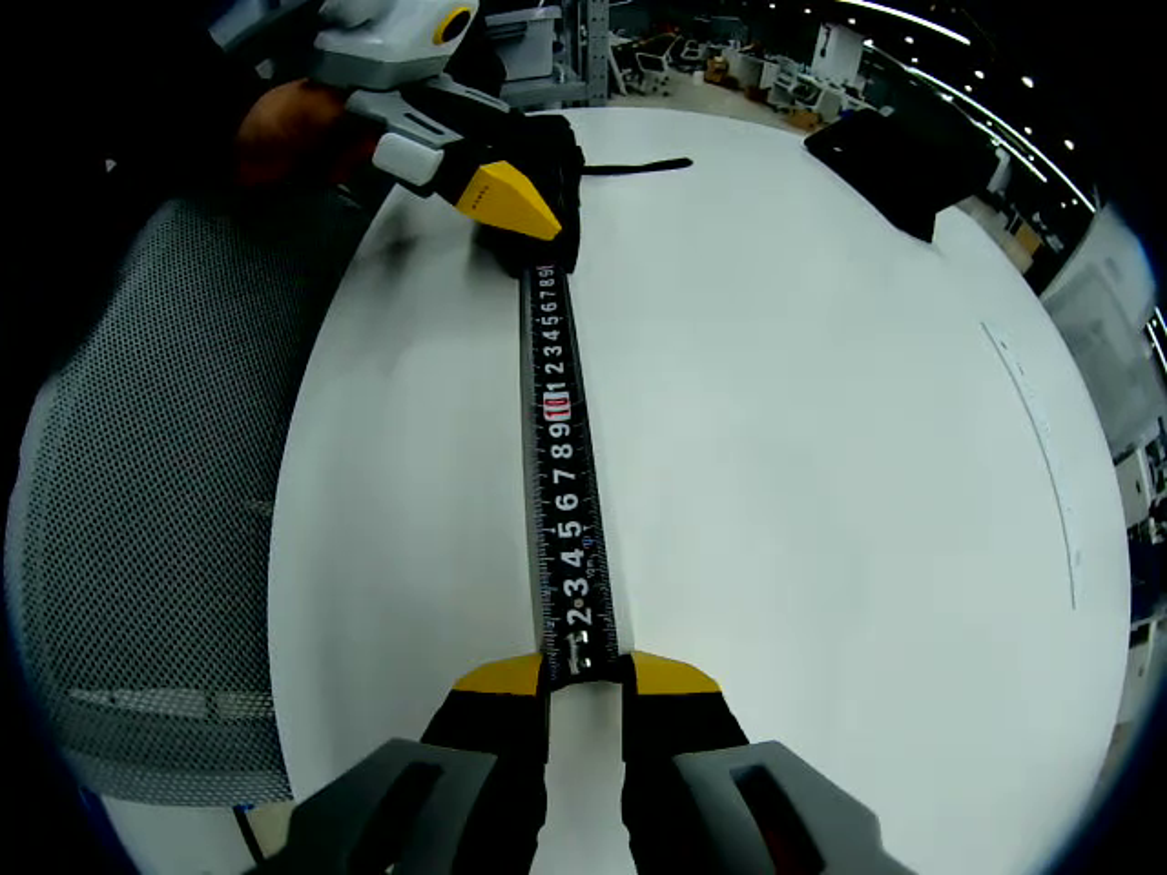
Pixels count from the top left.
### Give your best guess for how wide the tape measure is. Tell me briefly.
Edge to edge, the tape measure spans 23 mm.

